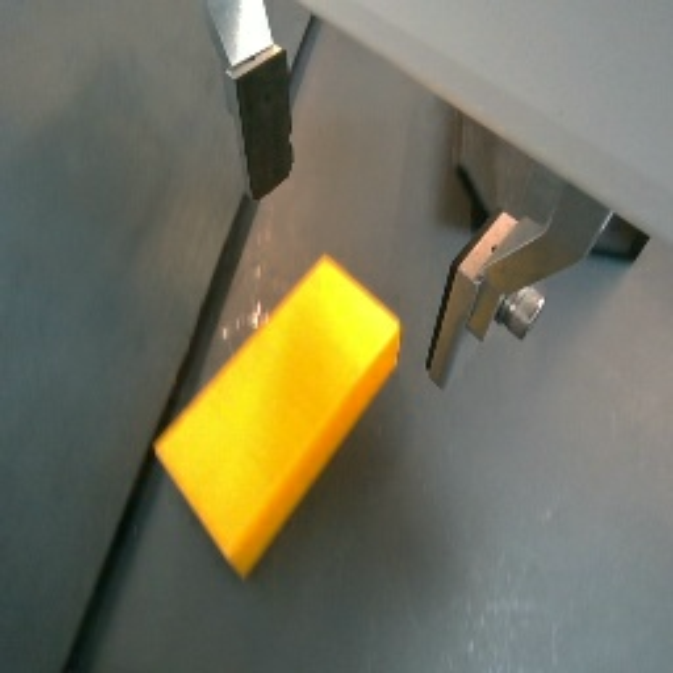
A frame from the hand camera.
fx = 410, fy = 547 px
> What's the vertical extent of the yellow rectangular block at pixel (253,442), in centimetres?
2.9
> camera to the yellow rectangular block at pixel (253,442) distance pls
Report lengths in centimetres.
16.0
